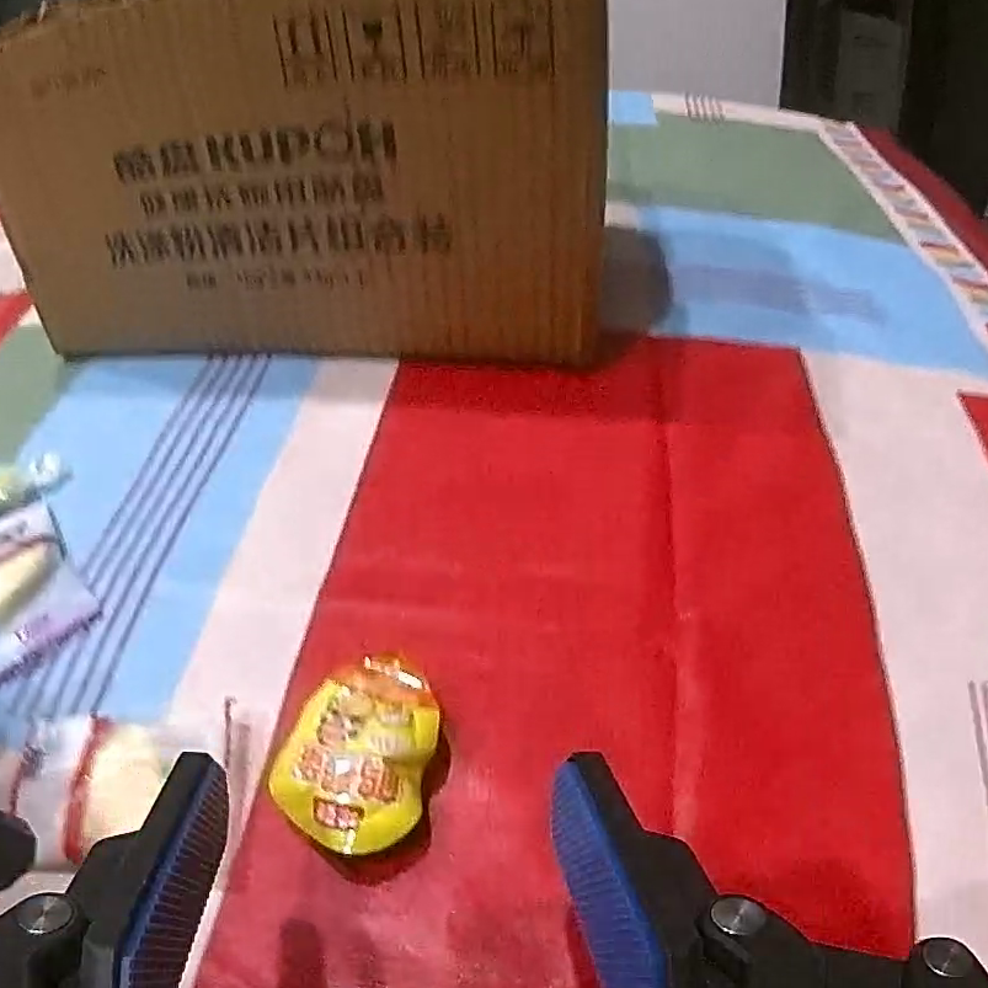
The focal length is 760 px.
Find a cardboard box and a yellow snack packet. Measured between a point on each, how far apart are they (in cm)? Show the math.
Cardboard box: at (304, 147), depth ~ 21.5 cm
Yellow snack packet: at (359, 756), depth ~ 15.9 cm
Difference across the image ~ 17.5 cm
Depth difference = 21.5 - 15.9 = 5.6 cm
Total distance = sqrt(difference across the image**2 + depth difference**2) = sqrt(17.5**2 + 5.6**2) = 18.4 cm
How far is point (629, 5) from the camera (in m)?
1.00
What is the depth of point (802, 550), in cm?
20.0
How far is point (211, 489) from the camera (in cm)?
24.5
